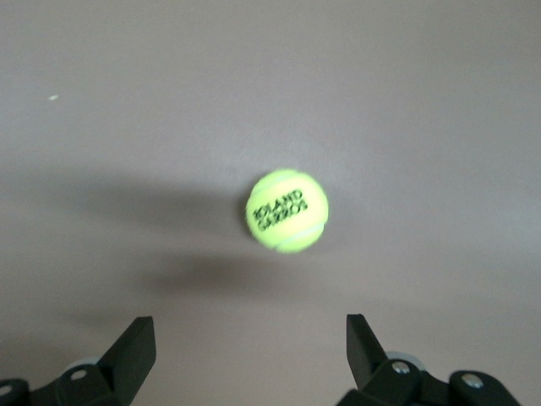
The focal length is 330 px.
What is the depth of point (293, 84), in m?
0.302
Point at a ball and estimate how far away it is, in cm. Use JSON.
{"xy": [286, 211], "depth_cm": 25.1}
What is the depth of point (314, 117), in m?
0.306
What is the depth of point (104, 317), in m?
0.292
